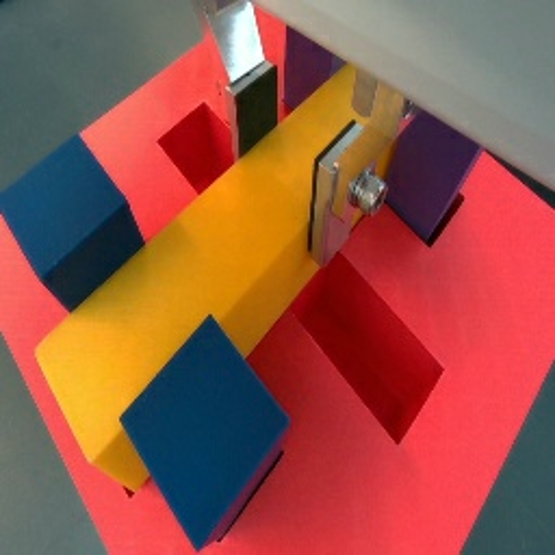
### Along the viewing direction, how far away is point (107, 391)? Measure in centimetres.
9.9 centimetres

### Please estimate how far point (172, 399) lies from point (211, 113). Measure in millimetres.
147 millimetres

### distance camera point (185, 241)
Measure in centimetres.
12.2 centimetres

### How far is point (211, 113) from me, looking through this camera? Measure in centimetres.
19.8 centimetres

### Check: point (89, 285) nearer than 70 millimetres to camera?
no

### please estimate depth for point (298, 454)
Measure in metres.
0.133 metres

